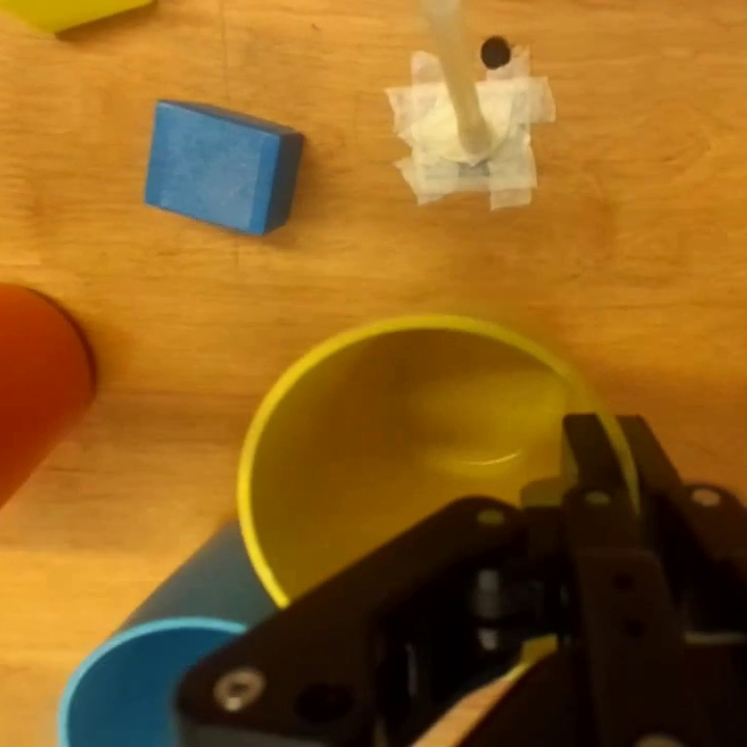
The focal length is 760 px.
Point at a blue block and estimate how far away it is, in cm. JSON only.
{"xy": [224, 162], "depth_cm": 20.8}
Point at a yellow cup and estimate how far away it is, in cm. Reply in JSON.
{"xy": [408, 421], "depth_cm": 23.6}
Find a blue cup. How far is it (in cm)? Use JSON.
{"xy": [210, 600], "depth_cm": 20.8}
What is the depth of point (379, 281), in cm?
24.8
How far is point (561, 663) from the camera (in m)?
0.092
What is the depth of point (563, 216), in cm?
24.1
